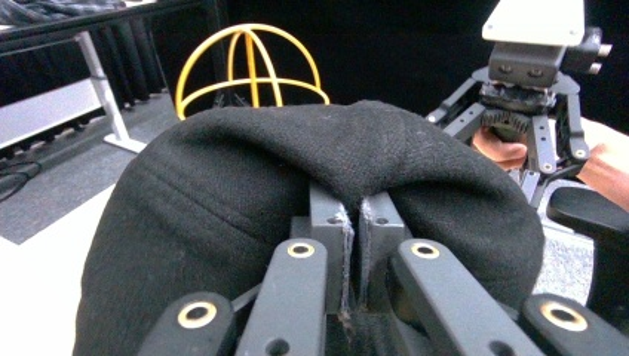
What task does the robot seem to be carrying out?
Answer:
Picking up or handling cloth
The spot at pixel (542, 77) or the spot located at (327, 171): which one is nearer the camera? Reply in plain English.
Answer:
The spot located at (327, 171) sits closer.
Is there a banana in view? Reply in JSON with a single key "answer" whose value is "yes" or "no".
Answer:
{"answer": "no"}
Does the camera see the spot at pixel (215, 122) at a greater distance than the spot at pixel (45, 126)?
Answer:
No
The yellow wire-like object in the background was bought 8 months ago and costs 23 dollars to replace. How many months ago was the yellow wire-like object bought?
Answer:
It was bought 8 months ago.
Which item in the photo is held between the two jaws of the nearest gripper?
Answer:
A piece of black fabric
What distance is the spot at pixel (488, 86) from the camera at? Reply in plain English.
Answer:
10.0 inches from the camera.
Has the spot at pixel (384, 267) got more than 2 inches of space between it and the camera?
Answer:
Yes
